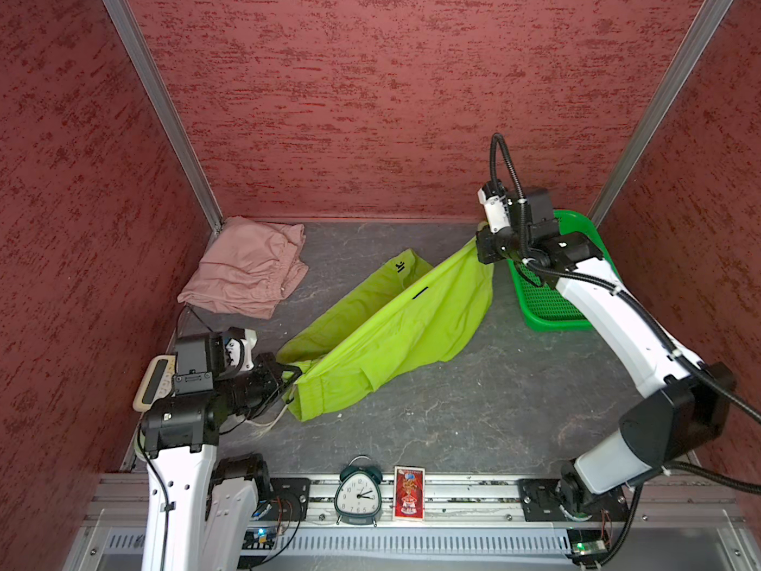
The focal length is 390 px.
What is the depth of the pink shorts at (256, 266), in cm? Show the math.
Real span ≈ 30.0 cm
Edge pixels: (204, 256), (307, 275)
Span in the image = √((307 - 204)² + (275 - 256)²) = 105 px
Depth = focal length · real span / span in the image = 390 · 30.0 / 105 = 111.4 cm
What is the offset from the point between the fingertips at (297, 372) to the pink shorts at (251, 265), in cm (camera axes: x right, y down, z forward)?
-21.1, -19.1, 36.4
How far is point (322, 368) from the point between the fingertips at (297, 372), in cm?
5.3
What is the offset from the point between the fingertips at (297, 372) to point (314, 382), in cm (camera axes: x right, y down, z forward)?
1.9, 4.0, 6.6
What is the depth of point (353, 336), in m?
0.721
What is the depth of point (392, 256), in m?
1.126
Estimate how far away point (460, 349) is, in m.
0.949
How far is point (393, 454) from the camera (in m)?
0.809
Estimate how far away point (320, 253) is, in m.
1.159
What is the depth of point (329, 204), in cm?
122.0
